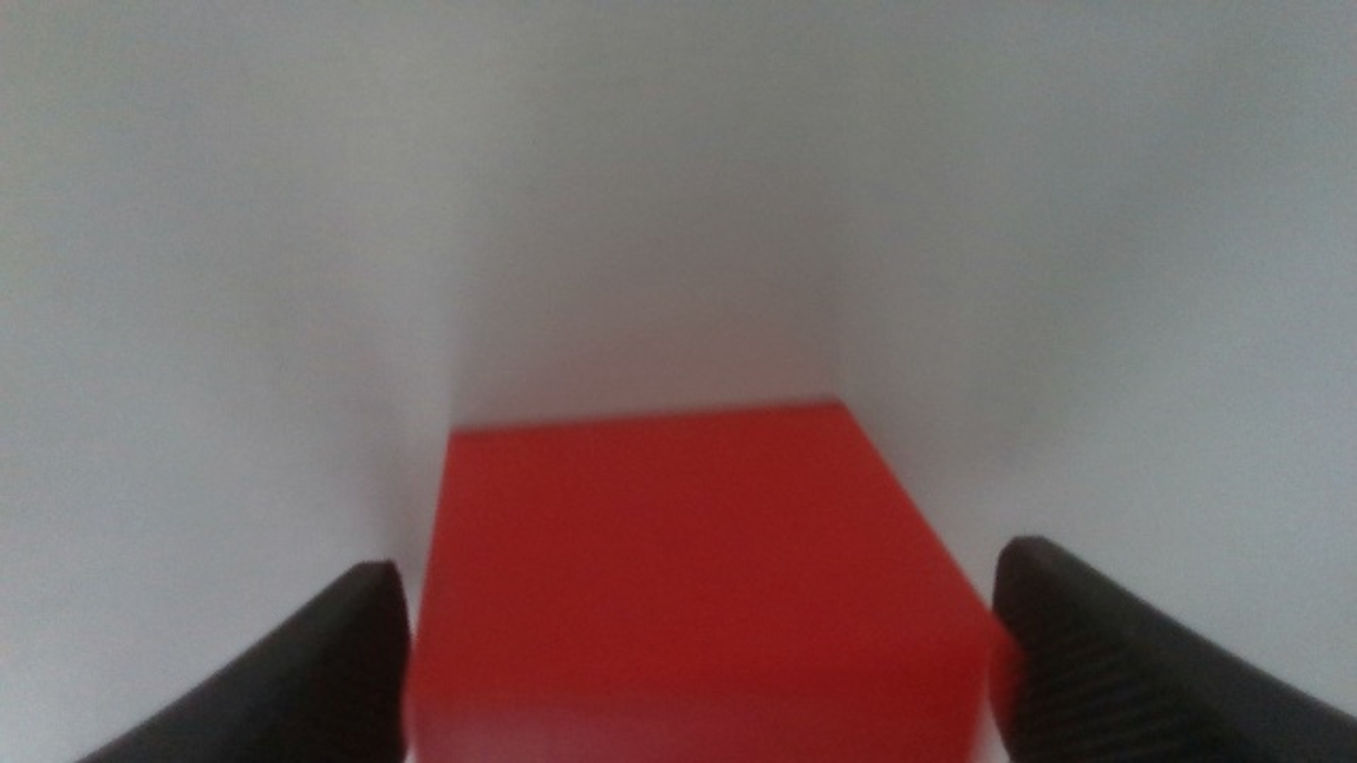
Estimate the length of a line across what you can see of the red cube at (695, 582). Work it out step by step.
Actual size ≈ 5.8 cm
Edges: (427, 582), (965, 582)
Apparent size = 965 − 427 = 538 px
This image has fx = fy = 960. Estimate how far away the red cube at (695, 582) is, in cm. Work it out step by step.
Depth = focal length × actual size / apparent size = 960 × 5.8 / 538 = 10.3 cm
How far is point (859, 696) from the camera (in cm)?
9.3
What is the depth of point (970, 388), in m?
0.138
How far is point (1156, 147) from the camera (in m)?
0.129
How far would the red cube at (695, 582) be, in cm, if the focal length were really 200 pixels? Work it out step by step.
Depth = focal length × actual size / apparent size = 200 × 5.8 / 538 = 2.2 cm
